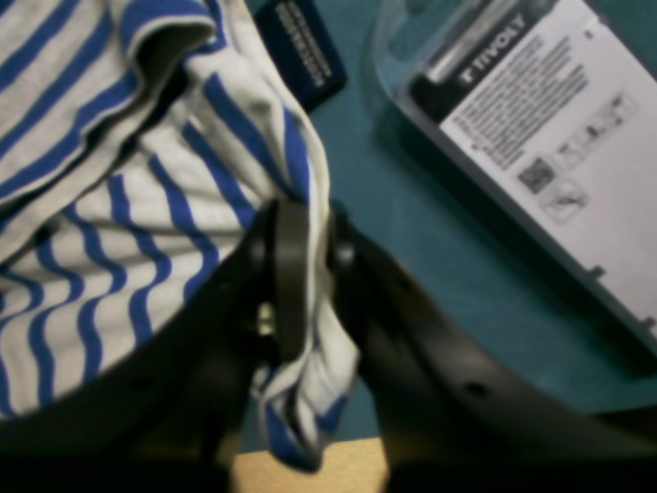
Distance between the surface at 321,48 and the T-shirt near 44,205 please
Use a full sentence.

The real-world distance between the surface at 321,48 and the T-shirt near 44,205 is approximately 9.9 cm.

Estimate how far from the lens the T-shirt near 44,205 is. Use a full sentence.

Along the camera's viewing axis, the T-shirt near 44,205 is 11.4 cm out.

What's the distance between the blister pack near 592,137 and the surface at 382,98? Use a full sentence.

The surface at 382,98 lies at a distance from the blister pack near 592,137 of about 5.9 cm.

Work out how far the blister pack near 592,137 is from the camera's viewpoint. Use a full sentence.

From the viewpoint of this photo, the blister pack near 592,137 is 10.4 cm away.

Calculate the distance from the surface at 31,342 to the surface at 603,209. Use a full sentence.

Taking depth into account, the surface at 31,342 and the surface at 603,209 are 18.9 cm apart.

